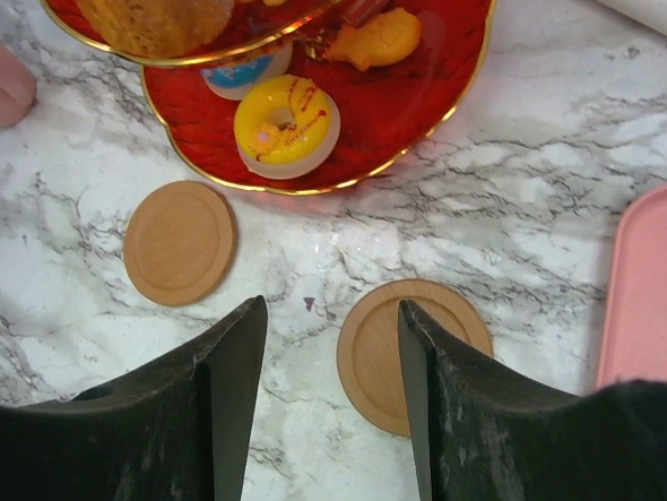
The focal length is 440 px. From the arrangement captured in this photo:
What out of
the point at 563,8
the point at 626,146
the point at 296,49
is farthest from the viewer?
the point at 296,49

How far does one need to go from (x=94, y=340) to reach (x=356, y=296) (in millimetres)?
202

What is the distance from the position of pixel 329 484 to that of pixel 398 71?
0.863 feet

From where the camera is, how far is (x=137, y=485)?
0.210ft

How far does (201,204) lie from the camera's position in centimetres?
31.5

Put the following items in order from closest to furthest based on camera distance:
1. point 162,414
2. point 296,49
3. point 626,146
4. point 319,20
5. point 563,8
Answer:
point 162,414
point 319,20
point 626,146
point 563,8
point 296,49

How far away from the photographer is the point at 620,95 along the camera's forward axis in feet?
0.823

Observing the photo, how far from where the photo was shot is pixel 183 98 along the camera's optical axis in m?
0.322

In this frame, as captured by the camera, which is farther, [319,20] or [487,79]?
[487,79]

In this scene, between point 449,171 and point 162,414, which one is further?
point 449,171

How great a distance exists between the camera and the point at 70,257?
350 mm

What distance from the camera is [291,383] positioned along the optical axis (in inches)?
11.00

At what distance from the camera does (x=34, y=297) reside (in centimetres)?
35.3

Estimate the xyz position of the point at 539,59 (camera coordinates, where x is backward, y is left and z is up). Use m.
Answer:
(-0.269, -0.128, 0.118)

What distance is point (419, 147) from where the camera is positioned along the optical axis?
28.1 centimetres

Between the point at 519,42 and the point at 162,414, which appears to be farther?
the point at 519,42

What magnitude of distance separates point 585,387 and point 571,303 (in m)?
0.045

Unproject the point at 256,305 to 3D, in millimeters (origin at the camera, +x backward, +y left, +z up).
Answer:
(-142, 25, -18)

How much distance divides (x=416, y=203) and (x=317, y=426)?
0.151 meters

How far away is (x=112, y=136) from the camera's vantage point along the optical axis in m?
0.359

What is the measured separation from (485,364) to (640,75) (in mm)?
251

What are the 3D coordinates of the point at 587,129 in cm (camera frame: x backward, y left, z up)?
(-25.3, -14.9, 7.1)

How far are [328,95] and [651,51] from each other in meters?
0.192
